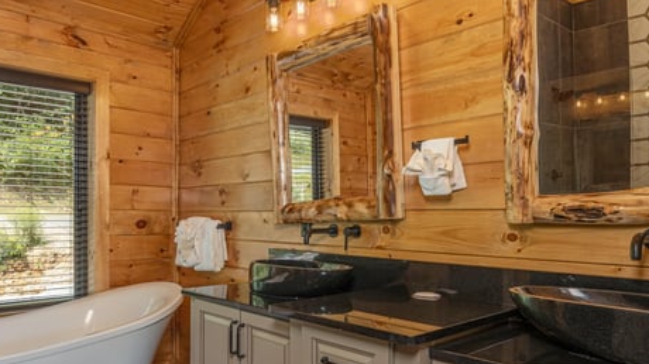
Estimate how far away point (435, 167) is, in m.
1.856
